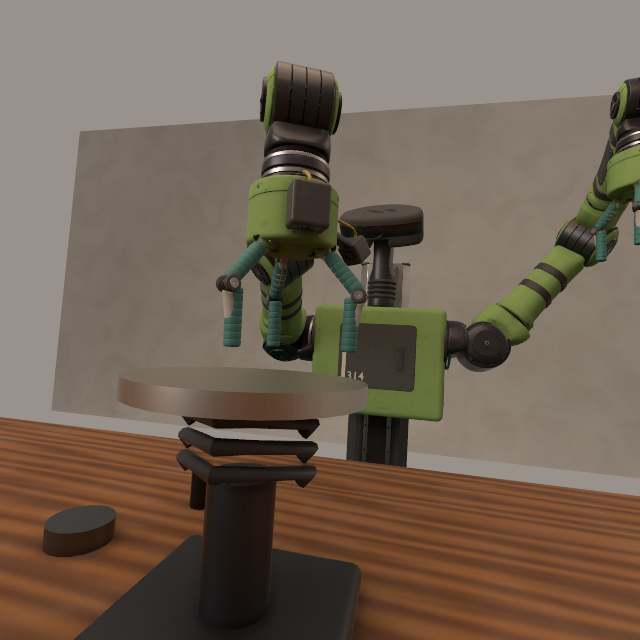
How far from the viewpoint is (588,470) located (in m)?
3.148

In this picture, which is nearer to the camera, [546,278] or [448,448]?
[546,278]

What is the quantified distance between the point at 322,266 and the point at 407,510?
346.4 centimetres

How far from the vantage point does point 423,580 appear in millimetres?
247

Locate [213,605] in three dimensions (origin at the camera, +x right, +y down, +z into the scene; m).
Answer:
(-0.050, 0.134, 0.178)

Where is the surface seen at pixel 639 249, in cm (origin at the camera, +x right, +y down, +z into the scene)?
(268.2, -59.2, 319.0)

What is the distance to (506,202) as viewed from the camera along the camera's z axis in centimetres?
343.5

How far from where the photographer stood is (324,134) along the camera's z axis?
1.118 feet

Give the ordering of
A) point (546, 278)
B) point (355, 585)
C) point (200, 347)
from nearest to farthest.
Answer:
point (355, 585) → point (546, 278) → point (200, 347)

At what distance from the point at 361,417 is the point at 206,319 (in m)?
3.273

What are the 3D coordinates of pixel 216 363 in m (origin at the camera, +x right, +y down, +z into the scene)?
(-1.062, 0.447, 3.900)

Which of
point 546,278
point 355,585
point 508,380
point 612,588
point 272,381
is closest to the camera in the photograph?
point 272,381

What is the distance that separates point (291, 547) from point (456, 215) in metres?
3.664

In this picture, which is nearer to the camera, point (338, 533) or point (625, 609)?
point (625, 609)

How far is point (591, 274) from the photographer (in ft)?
10.664

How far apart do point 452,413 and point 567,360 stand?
3.476 ft

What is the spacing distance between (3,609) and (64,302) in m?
4.982

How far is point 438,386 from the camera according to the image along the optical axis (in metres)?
0.754

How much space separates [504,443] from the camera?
329.3cm

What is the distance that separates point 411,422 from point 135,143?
4.223 m

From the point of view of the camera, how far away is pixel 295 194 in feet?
0.949

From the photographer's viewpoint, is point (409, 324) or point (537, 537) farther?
point (409, 324)

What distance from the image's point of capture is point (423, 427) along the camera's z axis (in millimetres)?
3440
